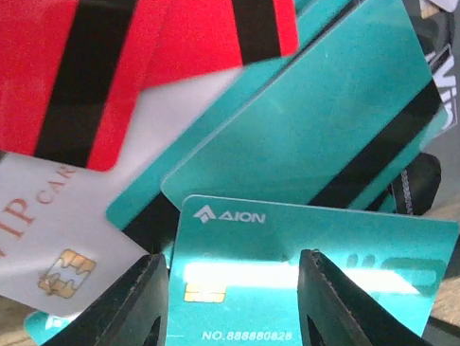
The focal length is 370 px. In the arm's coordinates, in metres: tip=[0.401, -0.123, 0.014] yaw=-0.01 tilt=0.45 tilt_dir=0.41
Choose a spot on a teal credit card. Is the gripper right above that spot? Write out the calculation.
Teal credit card: pixel (234, 270)
Where the gripper would land: (233, 275)
Error right in the picture ≈ 0.001 m
Error up in the picture ≈ 0.001 m
Picture right, in the arm's axes = (cos(yaw), sin(yaw)) = (cos(-0.01), sin(-0.01)) = (1.000, -0.010)
Picture up, in the arm's axes = (-sin(yaw), cos(yaw)) = (0.010, 1.000)
Move = error right × picture right + error up × picture up = 0.001 × (1.000, -0.010) + 0.001 × (0.010, 1.000) = (0.001, 0.001) m
Goal = tip + move = (0.401, -0.123) + (0.001, 0.001) = (0.402, -0.122) m
Distance to move = √(0.001² + 0.001²) = 0.001 m
Lined up (within 0.02 m)? 0.001 < 0.02, so yes
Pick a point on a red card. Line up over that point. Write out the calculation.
Red card: pixel (230, 18)
Where the gripper would land: (233, 275)
Error right in the picture ≈ 0.001 m
Error up in the picture ≈ 0.063 m
Picture right, in the arm's axes = (cos(yaw), sin(yaw)) = (cos(-0.01), sin(-0.01)) = (1.000, -0.010)
Picture up, in the arm's axes = (-sin(yaw), cos(yaw)) = (0.010, 1.000)
Move = error right × picture right + error up × picture up = 0.001 × (1.000, -0.010) + 0.063 × (0.010, 1.000) = (0.002, 0.063) m
Goal = tip + move = (0.401, -0.123) + (0.002, 0.063) = (0.403, -0.060) m
Distance to move = √(0.002² + 0.063²) = 0.063 m
Lined up to begin with (within 0.02 m)? 0.063 ≥ 0.02, so no
